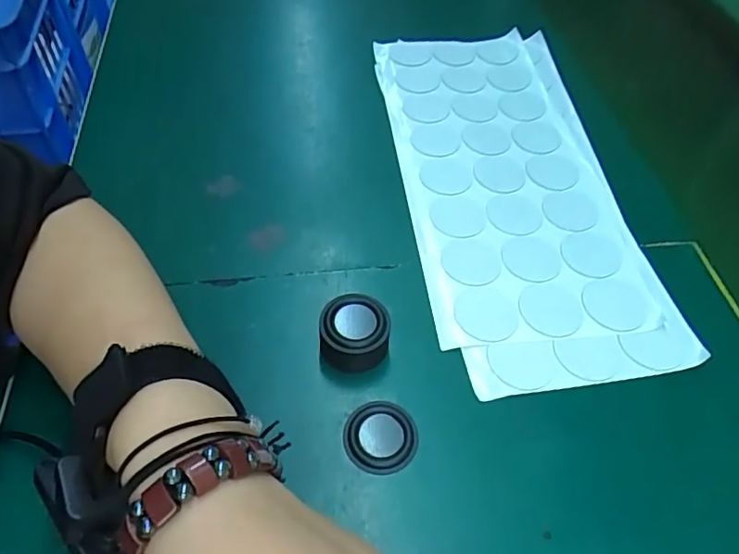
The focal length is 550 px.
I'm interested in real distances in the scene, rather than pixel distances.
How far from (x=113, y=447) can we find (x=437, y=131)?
0.316 m

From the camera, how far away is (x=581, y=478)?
279 mm

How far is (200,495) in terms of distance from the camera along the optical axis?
0.543 ft

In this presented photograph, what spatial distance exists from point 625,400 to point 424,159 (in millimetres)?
210

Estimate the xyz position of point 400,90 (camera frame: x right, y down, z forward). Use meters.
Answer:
(0.025, -0.154, 0.452)

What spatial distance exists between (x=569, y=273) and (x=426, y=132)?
153 mm

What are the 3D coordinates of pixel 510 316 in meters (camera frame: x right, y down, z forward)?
(0.085, 0.024, 0.330)

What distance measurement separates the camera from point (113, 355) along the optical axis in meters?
0.199

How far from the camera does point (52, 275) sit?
9.90 inches

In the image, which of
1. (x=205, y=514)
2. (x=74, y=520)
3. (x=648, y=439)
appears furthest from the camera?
(x=648, y=439)

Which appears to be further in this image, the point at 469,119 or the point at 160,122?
the point at 160,122

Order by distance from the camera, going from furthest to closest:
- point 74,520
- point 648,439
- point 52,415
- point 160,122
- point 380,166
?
point 160,122
point 380,166
point 648,439
point 52,415
point 74,520

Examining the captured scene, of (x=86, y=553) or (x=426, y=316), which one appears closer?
(x=86, y=553)

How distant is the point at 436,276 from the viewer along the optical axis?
0.344 metres

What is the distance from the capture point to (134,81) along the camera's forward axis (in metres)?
1.290

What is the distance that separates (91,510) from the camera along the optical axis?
0.206 metres

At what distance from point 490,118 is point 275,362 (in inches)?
10.20

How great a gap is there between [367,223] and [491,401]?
5.61 inches

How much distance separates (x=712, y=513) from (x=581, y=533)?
2.69 inches

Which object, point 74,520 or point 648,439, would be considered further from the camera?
point 648,439

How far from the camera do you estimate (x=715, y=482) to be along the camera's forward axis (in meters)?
0.280

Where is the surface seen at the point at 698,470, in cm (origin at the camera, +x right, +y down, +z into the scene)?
(17.0, 10.0, 28.3)

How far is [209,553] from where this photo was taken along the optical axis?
15.7 centimetres
